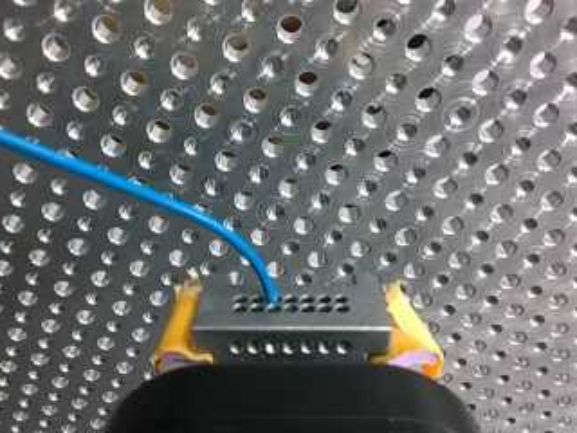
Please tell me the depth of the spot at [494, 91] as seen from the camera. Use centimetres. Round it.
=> 20 cm
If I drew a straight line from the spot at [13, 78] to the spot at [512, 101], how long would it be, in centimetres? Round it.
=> 18 cm
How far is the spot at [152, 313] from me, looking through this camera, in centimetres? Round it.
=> 27 cm
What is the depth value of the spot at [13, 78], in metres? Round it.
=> 0.20 m
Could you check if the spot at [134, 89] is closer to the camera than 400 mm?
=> Yep
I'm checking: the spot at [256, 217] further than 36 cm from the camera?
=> Nope
